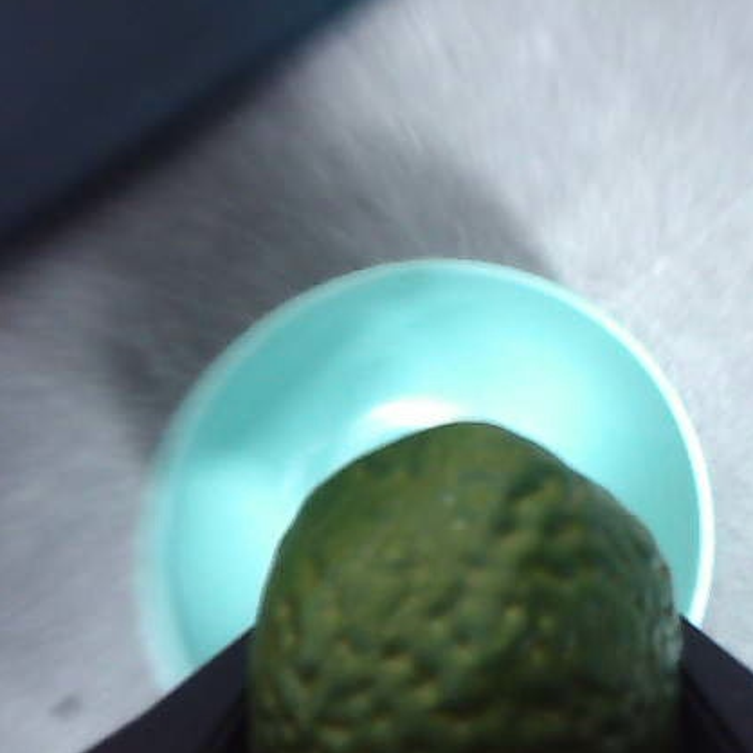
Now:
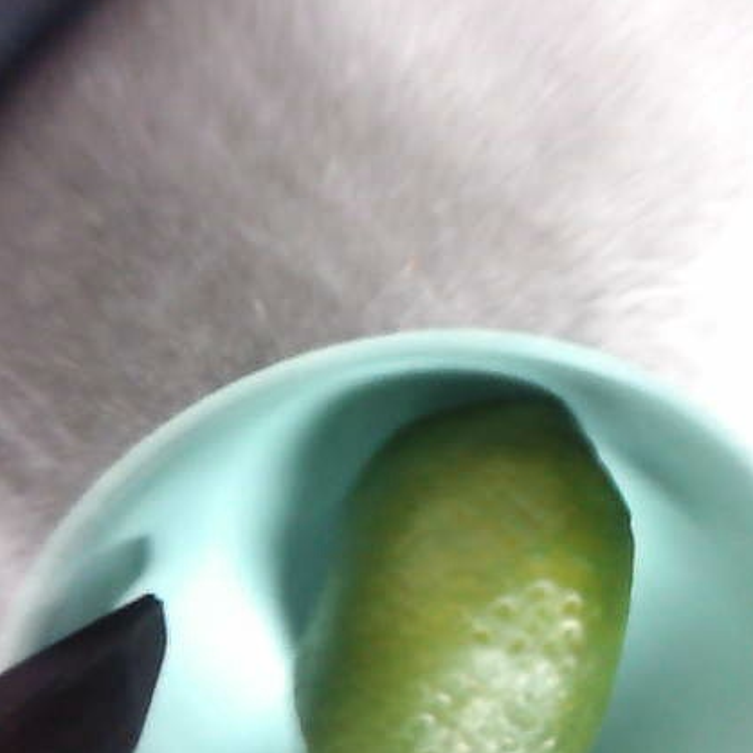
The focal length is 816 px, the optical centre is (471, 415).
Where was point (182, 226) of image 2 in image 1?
[301, 231]
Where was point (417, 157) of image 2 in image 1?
[454, 208]
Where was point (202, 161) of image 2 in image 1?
[320, 193]
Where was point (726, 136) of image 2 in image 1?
[648, 220]
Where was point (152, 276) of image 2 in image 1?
[276, 261]
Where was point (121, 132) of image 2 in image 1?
[273, 170]
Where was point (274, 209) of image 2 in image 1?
[361, 228]
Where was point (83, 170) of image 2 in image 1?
[246, 189]
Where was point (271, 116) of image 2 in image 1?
[367, 171]
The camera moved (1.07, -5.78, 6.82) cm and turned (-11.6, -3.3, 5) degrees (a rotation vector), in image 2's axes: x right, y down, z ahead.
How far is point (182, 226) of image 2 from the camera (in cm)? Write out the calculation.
Match in image 1: (301, 231)
Lens distortion: small
Corrected for the turn = (301, 231) rotated by (11.6, 3.3, -5) degrees = (316, 65)
Parallax in y = 65 − 226 = -161 px
Pixels from centre = 65 − 415 = -350 px
Depth = (focal length × move down − pixels from centre × move ahead) / parallax = (816 × (-5.78) − (-350) × 6.82) / (-161) = (-4716.48 − (-2387)) / (-161) = -2329.48 / (-161) = 14.5 cm
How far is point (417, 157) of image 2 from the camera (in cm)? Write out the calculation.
Match in image 1: (454, 208)
Lens distortion: small
Corrected for the turn = (454, 208) rotated by (11.6, 3.3, -5) degrees = (475, 21)
Parallax in y = 21 − 157 = -136 px
Pixels from centre = 21 − 415 = -394 px
Depth = (focal length × move down − pixels from centre × move ahead) / parallax = (816 × (-5.78) − (-394) × 6.82) / (-136) = (-4716.48 − (-2687.08)) / (-136) = -2029.4 / (-136) = 14.9 cm
